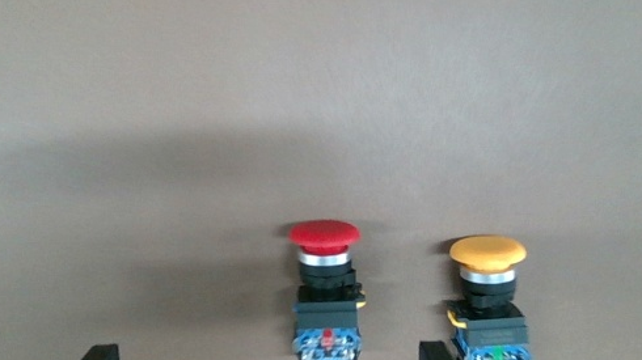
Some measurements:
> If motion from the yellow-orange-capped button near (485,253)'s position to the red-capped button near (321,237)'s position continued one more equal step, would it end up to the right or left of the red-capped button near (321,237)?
left
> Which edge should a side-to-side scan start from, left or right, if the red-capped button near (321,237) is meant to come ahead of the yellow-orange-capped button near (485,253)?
left
